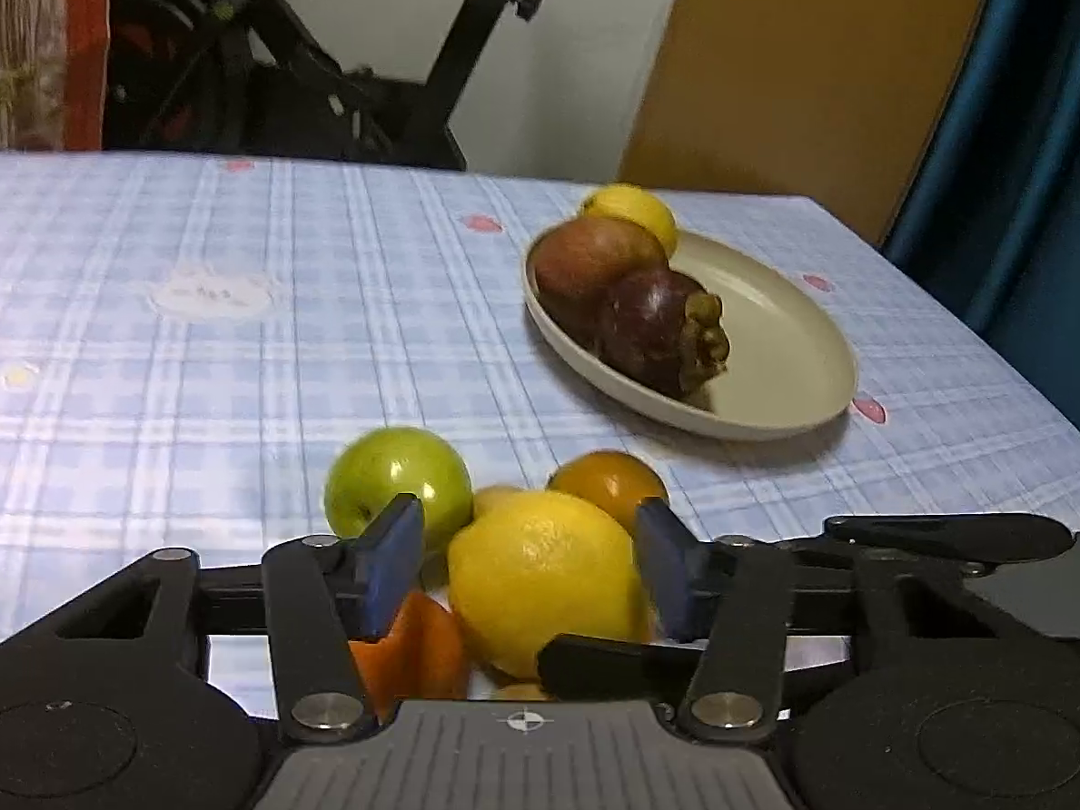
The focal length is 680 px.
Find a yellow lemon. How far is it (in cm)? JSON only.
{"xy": [541, 566], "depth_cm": 16.7}
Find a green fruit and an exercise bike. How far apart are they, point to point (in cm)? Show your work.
Green fruit: pixel (385, 463), depth ~ 19.4 cm
Exercise bike: pixel (193, 0), depth ~ 89.4 cm
Gap in the image plane ~ 77.9 cm
Depth gap = 89.4 - 19.4 = 70.0 cm
Total distance = sqrt(gap in the image plane**2 + depth gap**2) = sqrt(77.9**2 + 70.0**2) = 104.7 cm
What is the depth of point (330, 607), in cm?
8.1
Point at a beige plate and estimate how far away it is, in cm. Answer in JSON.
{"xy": [789, 377], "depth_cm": 35.3}
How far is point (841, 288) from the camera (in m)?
0.497
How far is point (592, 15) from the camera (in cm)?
114.5
